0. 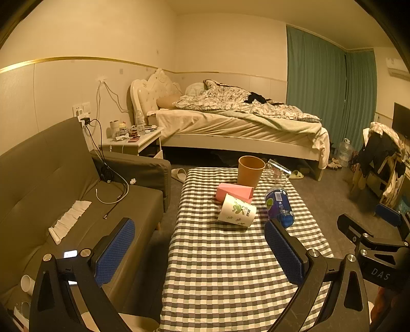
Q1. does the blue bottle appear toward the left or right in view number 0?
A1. right

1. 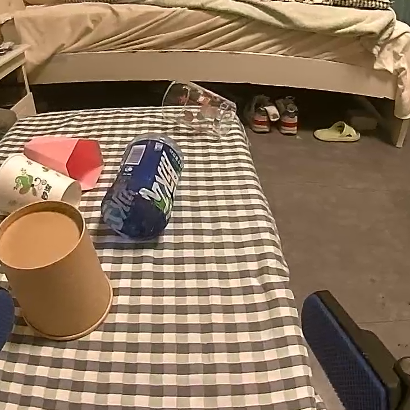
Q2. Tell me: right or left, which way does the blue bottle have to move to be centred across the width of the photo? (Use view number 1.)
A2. right

